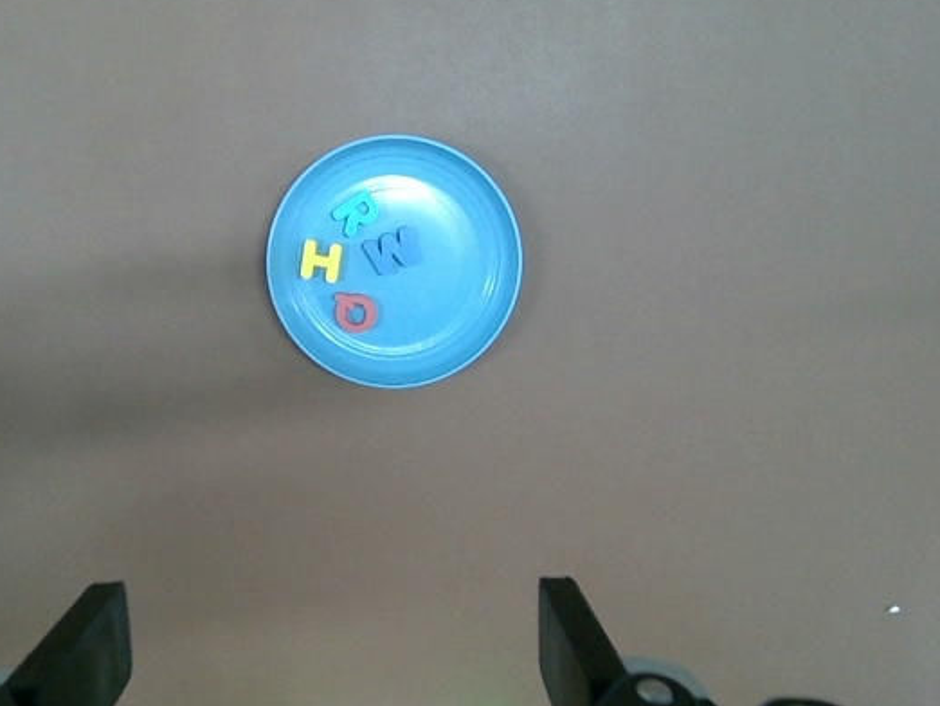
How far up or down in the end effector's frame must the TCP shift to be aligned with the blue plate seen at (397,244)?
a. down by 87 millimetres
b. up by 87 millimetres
b
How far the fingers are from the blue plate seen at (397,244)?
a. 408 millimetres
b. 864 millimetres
a
